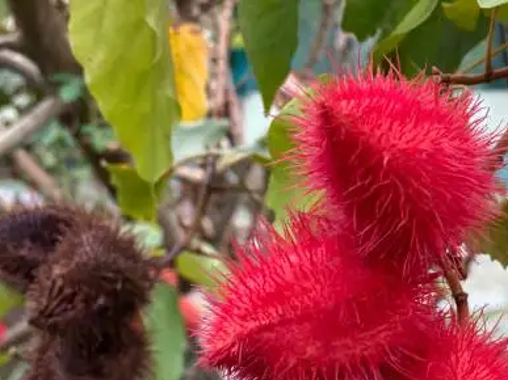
Prompt: What is the distance between the camera and the red spiky fruit pod @ (311,319)? Tell me briefly.
Response: About 251 mm from the camera.

Prompt: Give me the range from the camera to the spot at (380,19). Tell me briefly.
Response: Depth: 326 mm.

Prompt: i need the depth for the brown dried seed pod @ (83,372)
Answer in a sentence.
Response: The brown dried seed pod @ (83,372) sits about 372 mm away.

Prompt: distance from camera to the spot at (338,102)? Tell me briefly.
Response: Looks like 251 mm.

Prompt: How far back from the lens is the spot at (401,287)? Tell me briefly.
Response: 257 mm.

Prompt: How far into the scene is the spot at (296,368), counting from the camera? Answer in a sentence.
Response: The camera is 249 mm from the spot at (296,368).

Prompt: Roughly how far is the spot at (380,19) from the brown dried seed pod @ (83,372) in the actual scene? Answer in a sentence.
Response: It comes to 130 mm.

Prompt: Measure the red spiky fruit pod @ (311,319) to the spot at (338,102), straight line. Answer in a sentence.
Response: The distance is about 41 mm.

